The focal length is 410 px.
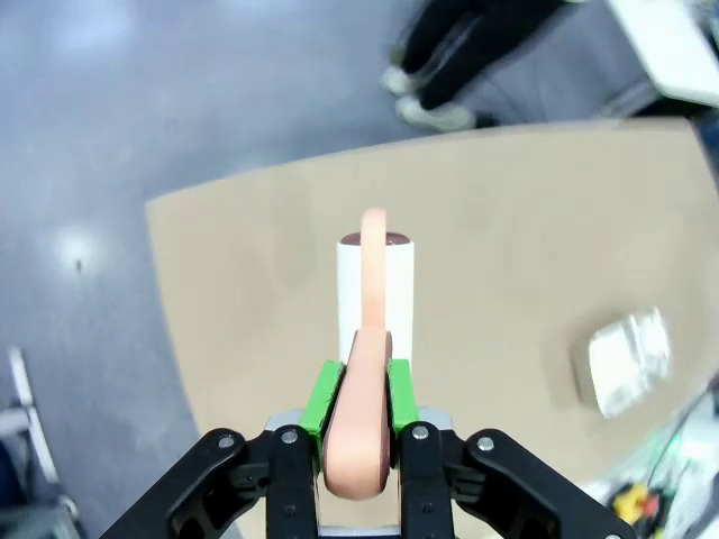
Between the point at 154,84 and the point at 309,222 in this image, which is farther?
the point at 154,84

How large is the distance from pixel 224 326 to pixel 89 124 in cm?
139.3

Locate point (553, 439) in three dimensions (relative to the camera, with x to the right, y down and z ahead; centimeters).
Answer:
(29.2, 24.6, 53.1)

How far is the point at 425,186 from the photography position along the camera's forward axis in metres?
0.555

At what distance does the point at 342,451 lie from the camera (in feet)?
0.350

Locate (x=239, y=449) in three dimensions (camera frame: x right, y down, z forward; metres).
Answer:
(-0.032, 0.048, 0.102)

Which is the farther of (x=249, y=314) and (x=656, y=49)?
(x=656, y=49)

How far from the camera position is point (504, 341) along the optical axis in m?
0.540

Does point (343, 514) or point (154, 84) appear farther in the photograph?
point (154, 84)

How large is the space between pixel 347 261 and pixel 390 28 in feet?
5.957

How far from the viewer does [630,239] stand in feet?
2.045

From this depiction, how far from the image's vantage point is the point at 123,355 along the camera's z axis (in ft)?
3.963

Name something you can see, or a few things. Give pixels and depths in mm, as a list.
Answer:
- roll [400, 294]: 204 mm
- table [507, 247]: 564 mm

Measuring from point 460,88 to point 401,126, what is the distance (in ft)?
1.086

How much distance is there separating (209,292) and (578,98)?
2203 mm

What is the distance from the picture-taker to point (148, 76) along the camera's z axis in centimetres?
137.7

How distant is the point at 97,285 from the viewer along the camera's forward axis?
122.6 cm

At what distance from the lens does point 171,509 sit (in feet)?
0.256
